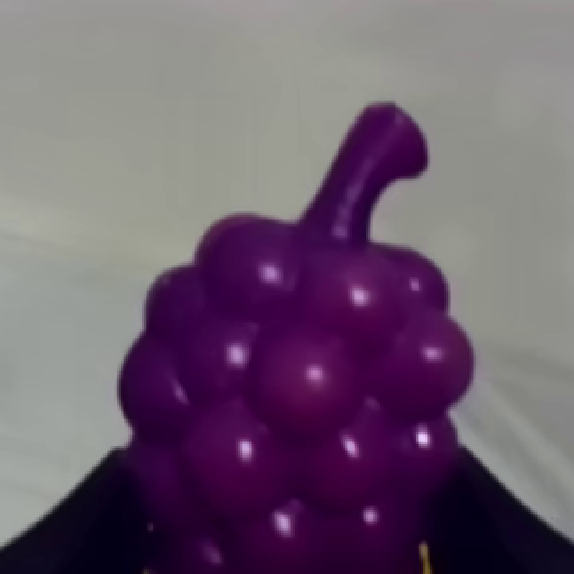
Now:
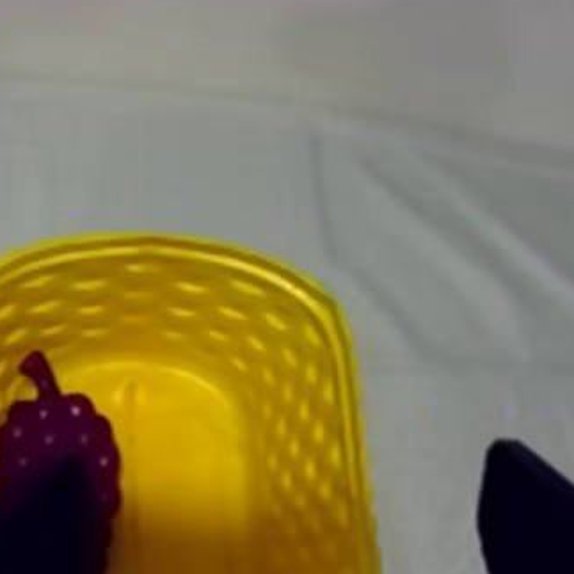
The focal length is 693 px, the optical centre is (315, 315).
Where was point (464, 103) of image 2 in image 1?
[534, 328]
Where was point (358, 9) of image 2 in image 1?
[457, 244]
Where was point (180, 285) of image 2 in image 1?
hidden
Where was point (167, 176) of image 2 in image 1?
hidden
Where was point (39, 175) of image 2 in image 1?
hidden
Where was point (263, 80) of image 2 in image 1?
hidden
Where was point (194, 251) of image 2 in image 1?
hidden
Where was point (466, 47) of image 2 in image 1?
[544, 282]
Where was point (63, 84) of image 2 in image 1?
hidden
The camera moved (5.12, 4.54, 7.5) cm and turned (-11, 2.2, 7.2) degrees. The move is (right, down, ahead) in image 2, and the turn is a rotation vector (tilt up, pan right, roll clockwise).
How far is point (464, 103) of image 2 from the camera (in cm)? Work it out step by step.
In image 1: (534, 328)
Lens distortion: too large to triangulate
Depth ≈ 56.2 cm
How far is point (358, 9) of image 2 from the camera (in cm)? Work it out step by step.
In image 1: (457, 244)
Lens distortion: too large to triangulate
Depth ≈ 47.3 cm
